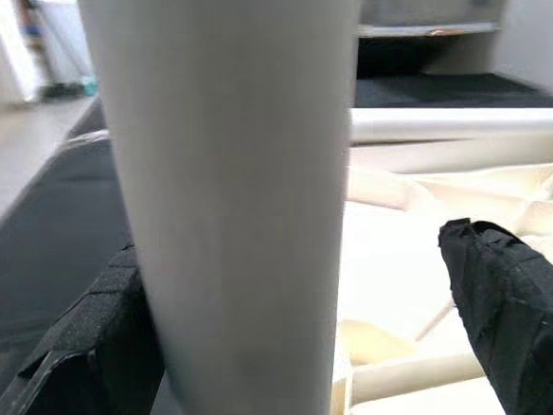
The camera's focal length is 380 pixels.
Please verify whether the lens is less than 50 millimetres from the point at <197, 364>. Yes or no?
No

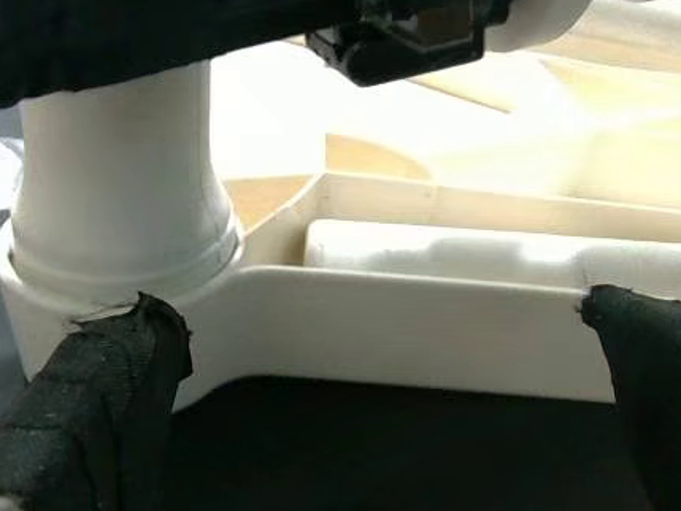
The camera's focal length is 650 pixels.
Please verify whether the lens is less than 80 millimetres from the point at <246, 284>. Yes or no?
No

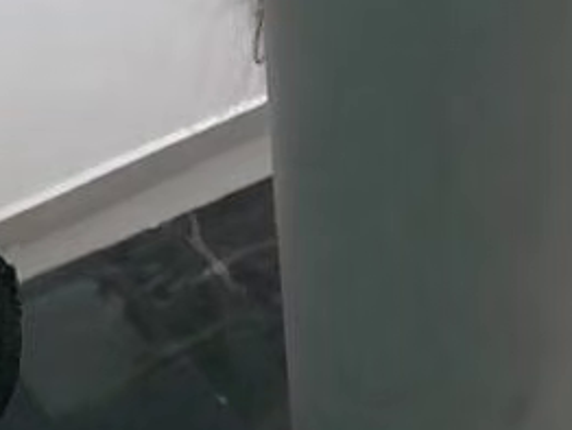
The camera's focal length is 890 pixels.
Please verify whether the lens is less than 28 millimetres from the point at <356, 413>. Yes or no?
No

